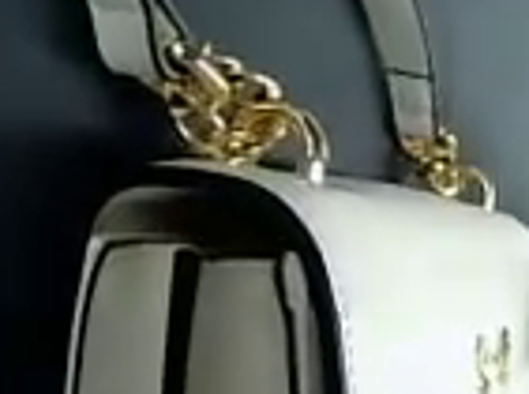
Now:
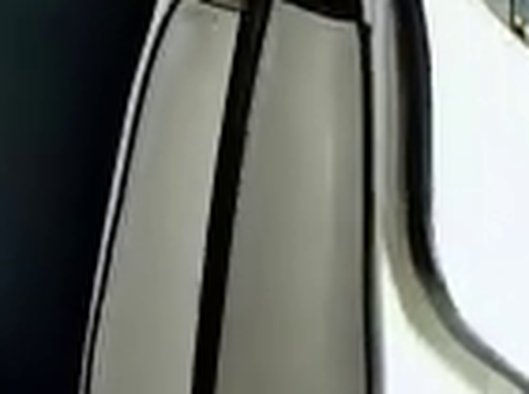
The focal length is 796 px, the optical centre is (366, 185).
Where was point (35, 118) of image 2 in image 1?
out of view
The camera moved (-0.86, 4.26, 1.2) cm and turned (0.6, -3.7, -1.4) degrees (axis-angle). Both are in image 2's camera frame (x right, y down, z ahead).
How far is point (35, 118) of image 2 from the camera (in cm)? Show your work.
In image 1: out of view, so can't triangulate
Depth by eye ≈ 11.2 cm
